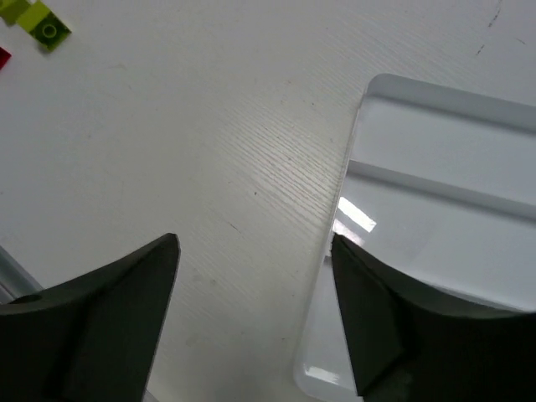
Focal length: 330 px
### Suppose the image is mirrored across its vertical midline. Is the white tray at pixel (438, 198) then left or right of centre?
left

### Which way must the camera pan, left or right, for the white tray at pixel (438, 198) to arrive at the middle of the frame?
right

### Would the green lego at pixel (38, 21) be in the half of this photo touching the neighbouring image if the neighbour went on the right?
no

